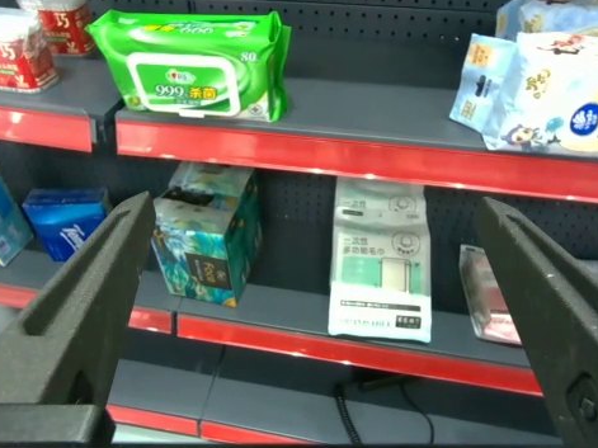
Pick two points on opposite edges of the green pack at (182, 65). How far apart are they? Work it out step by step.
Physical span: about 18.3 cm
Edge pixels: (107, 64), (281, 67)
Span in pixels = sqrt((281 - 107)^2 + (67 - 64)^2) = 174 px
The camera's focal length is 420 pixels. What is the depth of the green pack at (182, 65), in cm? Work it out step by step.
Depth = focal length * physical span / span in pixels = 420 * 18.3 / 174 = 44.2 cm
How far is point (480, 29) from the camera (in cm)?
61.4
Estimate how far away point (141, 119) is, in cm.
48.2
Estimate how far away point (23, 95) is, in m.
0.505
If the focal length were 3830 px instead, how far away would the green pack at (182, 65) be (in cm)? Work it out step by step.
Depth = focal length * physical span / span in pixels = 3830 * 18.3 / 174 = 402.8 cm
